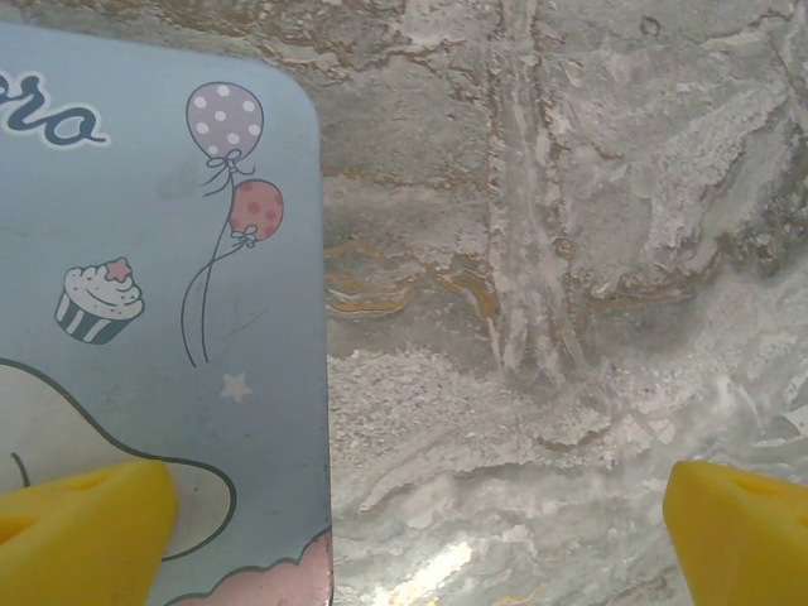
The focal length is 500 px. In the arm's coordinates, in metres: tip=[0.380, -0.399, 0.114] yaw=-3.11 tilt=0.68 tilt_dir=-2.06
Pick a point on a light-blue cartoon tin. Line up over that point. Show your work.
Light-blue cartoon tin: pixel (152, 289)
Spot straight below the gripper: (319, 432)
Gap right in the image ~ -0.049 m
Gap up in the image ~ 0.038 m
Image right, in the arm's axes = (cos(yaw), sin(yaw)) = (cos(-3.11), sin(-3.11)) = (-1.000, -0.032)
Image up, in the arm's axes = (-sin(yaw), cos(yaw)) = (0.032, -1.000)
Move = gap right * image right + gap up * image up = -0.049 * (-1.000, -0.032) + 0.038 * (0.032, -1.000) = (0.050, -0.036) m
New position = tip + move = (0.380, -0.399) + (0.050, -0.036) = (0.430, -0.435) m
Length of the move = sqrt(0.050**2 + (-0.036)**2) = 0.062 m
Lined up before moving (within 0.02 m)? 0.062 >= 0.02, so no
